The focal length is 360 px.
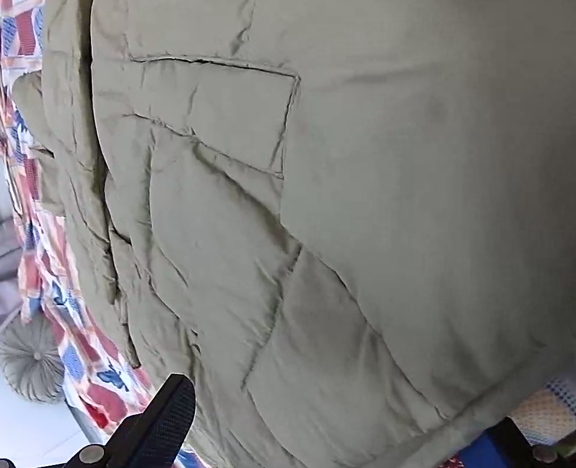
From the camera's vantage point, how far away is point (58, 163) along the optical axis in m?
0.349

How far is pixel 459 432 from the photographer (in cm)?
7.6

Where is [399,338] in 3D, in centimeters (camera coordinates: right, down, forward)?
(2.7, 2.5, 8.3)

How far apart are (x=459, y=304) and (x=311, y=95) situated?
0.062 m

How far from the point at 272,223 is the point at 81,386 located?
3.293 ft

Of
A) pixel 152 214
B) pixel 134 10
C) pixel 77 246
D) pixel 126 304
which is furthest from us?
pixel 77 246

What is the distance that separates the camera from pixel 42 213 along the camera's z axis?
2.108 ft

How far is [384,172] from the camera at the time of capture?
77 mm

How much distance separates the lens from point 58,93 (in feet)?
0.882

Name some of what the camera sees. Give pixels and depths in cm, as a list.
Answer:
- round grey cushion (31,359): 104.4 cm

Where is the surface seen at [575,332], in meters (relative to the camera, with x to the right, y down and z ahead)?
(0.060, 0.018, 0.056)

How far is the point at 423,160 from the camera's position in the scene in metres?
0.069

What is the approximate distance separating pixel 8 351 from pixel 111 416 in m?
0.628

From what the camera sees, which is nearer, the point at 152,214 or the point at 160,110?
the point at 160,110

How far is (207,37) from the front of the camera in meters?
0.113

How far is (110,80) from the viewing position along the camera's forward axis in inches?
8.02

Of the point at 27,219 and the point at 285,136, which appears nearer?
the point at 285,136

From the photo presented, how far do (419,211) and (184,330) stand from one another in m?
0.215
